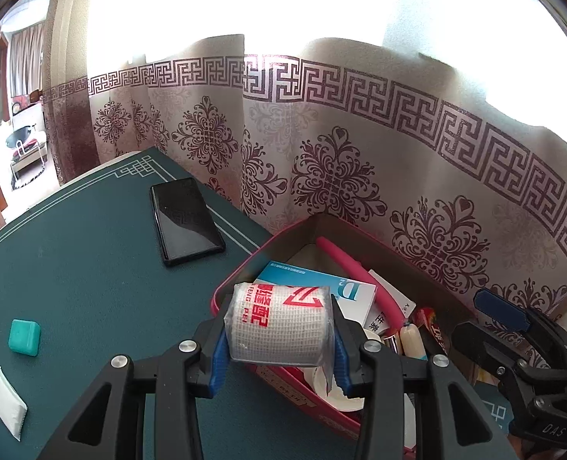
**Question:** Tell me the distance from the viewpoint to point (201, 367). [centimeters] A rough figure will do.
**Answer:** 7 cm

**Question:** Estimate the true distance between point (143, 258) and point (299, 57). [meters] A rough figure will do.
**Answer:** 0.29 m

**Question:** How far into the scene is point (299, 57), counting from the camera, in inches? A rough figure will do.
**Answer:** 8 in

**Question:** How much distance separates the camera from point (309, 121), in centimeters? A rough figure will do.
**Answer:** 26 cm

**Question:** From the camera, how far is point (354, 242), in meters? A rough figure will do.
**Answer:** 0.28 m

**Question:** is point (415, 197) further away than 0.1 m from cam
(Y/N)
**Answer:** Y

